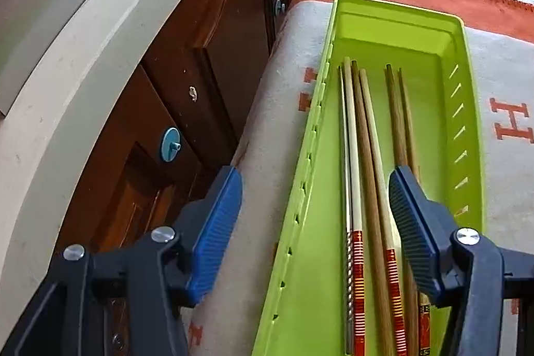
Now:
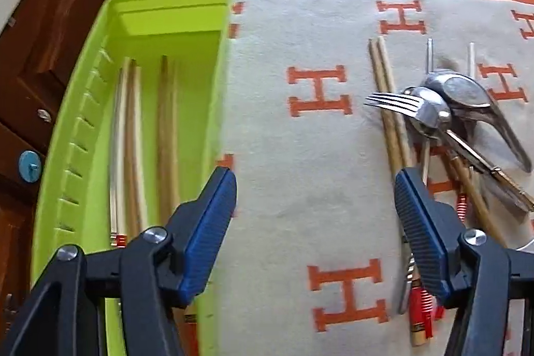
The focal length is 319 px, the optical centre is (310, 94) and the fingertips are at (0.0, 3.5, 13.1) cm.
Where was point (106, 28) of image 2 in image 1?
[334, 24]
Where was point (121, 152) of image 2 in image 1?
[355, 147]
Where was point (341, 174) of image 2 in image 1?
[531, 189]
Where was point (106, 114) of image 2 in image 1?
[329, 108]
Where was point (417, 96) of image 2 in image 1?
out of view
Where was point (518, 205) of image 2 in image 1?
out of view
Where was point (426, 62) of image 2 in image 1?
out of view
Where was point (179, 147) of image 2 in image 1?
[415, 151]
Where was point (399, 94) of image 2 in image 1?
out of view
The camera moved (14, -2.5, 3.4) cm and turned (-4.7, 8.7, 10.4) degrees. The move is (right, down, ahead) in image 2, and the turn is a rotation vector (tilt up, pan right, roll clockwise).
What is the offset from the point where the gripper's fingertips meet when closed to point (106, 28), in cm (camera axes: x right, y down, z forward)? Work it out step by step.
Same point in image 1: (334, 24)
Lens distortion: too large to triangulate
Depth by eye: about 22.5 cm
Right of the camera: about -17.2 cm
Down from the camera: about -5.5 cm
Offset = (right, down, depth) - fingertips = (-17.2, -5.5, 22.5) - (0.0, 3.5, 13.1) = (-17.2, -9.0, 9.4) cm
Between the fingers? no
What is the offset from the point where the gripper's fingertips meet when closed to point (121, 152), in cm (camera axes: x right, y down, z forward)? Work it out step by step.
Same point in image 1: (355, 147)
Lens distortion: too large to triangulate
Depth by eye: about 19.9 cm
Right of the camera: about -13.7 cm
Down from the camera: about 4.2 cm
Offset = (right, down, depth) - fingertips = (-13.7, 4.2, 19.9) - (0.0, 3.5, 13.1) = (-13.7, 0.7, 6.8) cm
Between the fingers? no
